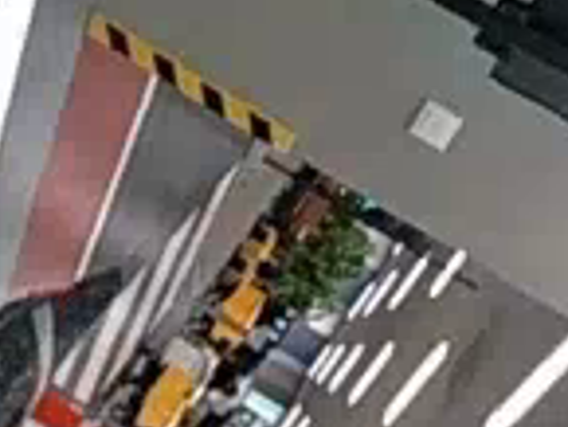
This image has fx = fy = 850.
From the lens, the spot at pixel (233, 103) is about 279 cm away.
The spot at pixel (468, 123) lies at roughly 255 cm from the camera.
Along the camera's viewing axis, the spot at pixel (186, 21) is 270 cm out.
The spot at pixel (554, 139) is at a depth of 249 cm.
